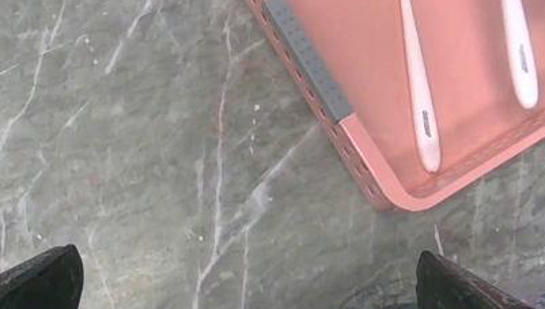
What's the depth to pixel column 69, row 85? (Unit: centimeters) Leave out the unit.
39.0
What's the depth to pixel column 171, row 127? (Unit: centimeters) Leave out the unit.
39.1
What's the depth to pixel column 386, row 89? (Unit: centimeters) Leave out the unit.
41.0
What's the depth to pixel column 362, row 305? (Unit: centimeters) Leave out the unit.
37.9
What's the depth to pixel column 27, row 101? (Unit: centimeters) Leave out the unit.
38.4
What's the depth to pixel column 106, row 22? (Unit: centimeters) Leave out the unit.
40.2
